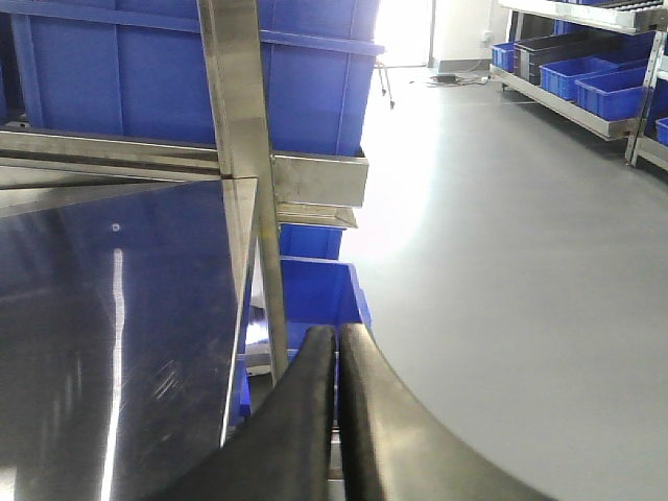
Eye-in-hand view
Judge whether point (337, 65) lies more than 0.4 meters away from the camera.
yes
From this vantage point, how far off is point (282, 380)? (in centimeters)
Looks like 8.9 centimeters.
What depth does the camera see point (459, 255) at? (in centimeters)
203.6 centimeters or so.
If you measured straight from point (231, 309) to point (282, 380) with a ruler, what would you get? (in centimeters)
Just about 31.9 centimeters.
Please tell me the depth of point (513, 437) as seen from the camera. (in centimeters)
Its depth is about 125.4 centimeters.
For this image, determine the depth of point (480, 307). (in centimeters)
It's roughly 172.7 centimeters from the lens.
